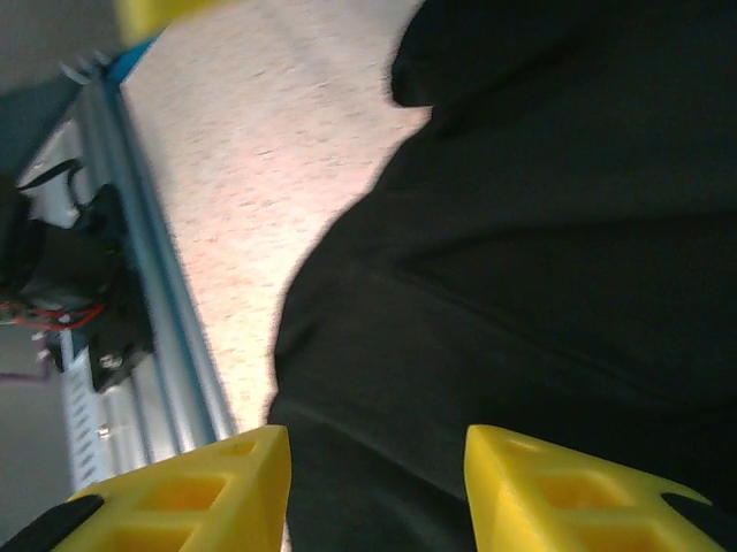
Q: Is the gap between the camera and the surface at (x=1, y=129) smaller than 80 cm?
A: Yes
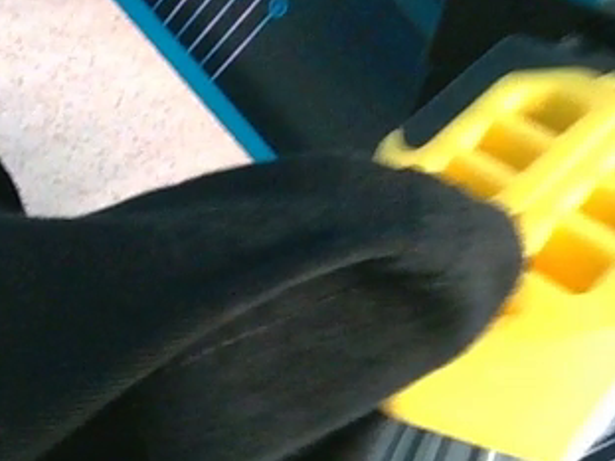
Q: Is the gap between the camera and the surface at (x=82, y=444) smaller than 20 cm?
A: Yes
